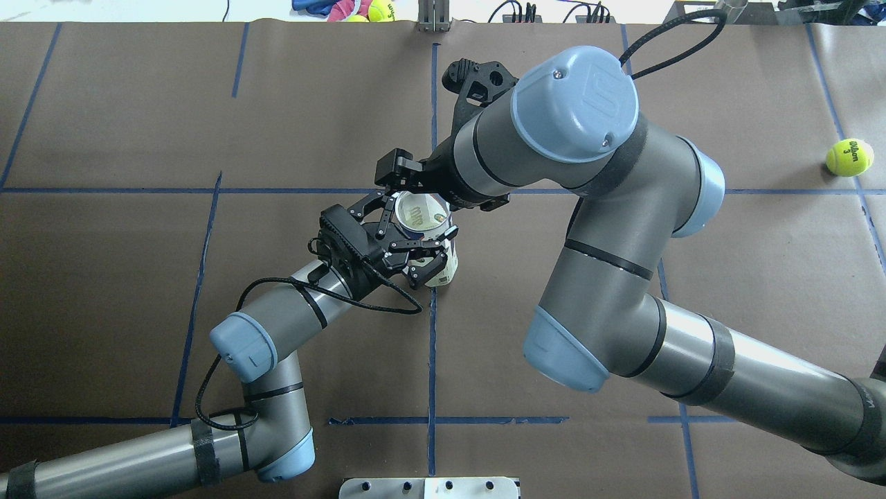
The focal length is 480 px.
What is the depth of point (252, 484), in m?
0.715
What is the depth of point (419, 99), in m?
0.970
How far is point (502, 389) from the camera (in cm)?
77.1
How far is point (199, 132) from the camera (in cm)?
93.5
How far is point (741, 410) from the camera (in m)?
0.413
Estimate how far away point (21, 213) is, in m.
0.864
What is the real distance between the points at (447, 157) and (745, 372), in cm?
31.3
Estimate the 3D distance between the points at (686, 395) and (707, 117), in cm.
74.6
